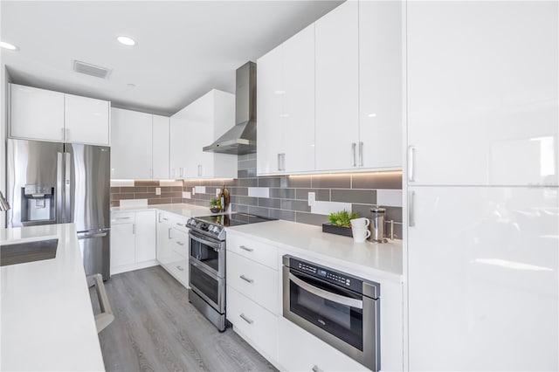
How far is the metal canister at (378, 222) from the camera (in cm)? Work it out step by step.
Endpoints: (378, 206), (377, 242)
Actual span ≈ 23.4 cm
Span in pixels = √((378 − 377)² + (242 − 206)²) = 36 px
Focal length ≈ 250 px
Depth = focal length × actual span / span in pixels = 250 × 23.4 / 36 = 162.5 cm
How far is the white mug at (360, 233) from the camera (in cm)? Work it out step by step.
Endpoints: (352, 234), (370, 234)
Actual span ≈ 11.8 cm
Span in pixels = 370 − 352 = 18 px
Depth = focal length × actual span / span in pixels = 250 × 11.8 / 18 = 163.9 cm
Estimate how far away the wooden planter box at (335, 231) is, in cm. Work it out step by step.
Endpoints: (321, 227), (352, 232)
Actual span ≈ 22.8 cm
Span in pixels = √((352 − 321)² + (232 − 227)²) = 31 px
Depth = focal length × actual span / span in pixels = 250 × 22.8 / 31 = 183.9 cm
